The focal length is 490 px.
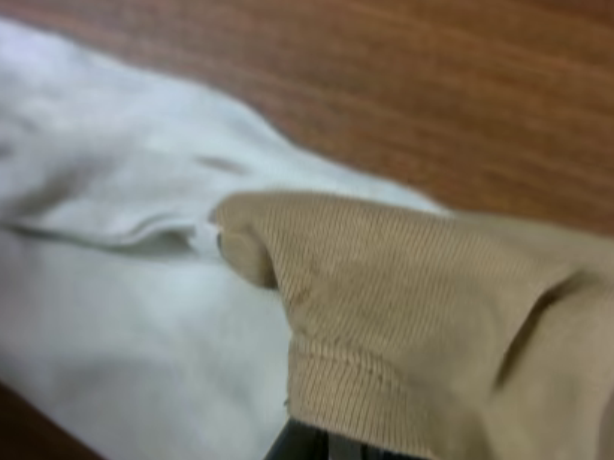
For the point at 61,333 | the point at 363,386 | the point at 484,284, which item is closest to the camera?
the point at 363,386

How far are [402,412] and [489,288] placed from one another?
1.57 inches

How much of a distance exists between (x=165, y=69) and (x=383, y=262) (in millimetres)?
88

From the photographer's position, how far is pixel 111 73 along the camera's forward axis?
0.147m

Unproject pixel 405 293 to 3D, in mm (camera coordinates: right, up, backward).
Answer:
(22, -14, -103)

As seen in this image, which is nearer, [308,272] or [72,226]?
[308,272]

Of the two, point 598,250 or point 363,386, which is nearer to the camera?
point 363,386

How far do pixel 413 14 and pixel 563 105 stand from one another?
49 mm

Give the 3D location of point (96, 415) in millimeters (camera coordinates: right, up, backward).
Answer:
(-53, -47, -128)

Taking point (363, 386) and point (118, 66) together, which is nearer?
point (363, 386)

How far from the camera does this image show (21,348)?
0.436 ft

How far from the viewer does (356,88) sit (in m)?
0.134

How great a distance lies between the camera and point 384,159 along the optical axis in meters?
0.129

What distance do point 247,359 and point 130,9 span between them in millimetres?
110

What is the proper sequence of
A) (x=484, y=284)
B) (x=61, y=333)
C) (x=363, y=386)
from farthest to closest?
(x=61, y=333) → (x=484, y=284) → (x=363, y=386)

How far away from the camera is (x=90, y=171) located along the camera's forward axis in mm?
140

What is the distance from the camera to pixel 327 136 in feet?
0.436

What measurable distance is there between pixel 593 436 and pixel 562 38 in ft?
0.334

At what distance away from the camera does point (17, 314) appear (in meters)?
0.136

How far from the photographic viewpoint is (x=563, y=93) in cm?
12.4

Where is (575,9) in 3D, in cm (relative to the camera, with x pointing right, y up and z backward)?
(7.5, 6.1, -12.7)

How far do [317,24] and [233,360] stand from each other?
9.6 centimetres

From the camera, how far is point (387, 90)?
13.2 centimetres
